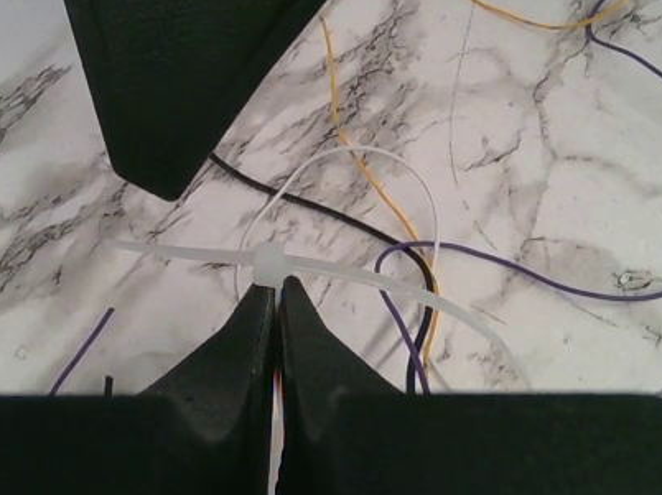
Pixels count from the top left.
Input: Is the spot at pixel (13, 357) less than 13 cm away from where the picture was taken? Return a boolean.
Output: false
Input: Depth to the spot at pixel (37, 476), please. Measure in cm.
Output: 3.1 cm
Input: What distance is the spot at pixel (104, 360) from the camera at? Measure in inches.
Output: 9.1 in
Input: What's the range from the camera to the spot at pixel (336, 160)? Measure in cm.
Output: 27.0 cm
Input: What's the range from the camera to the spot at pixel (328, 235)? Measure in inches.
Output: 10.0 in
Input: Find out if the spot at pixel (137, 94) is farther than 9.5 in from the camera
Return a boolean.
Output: false
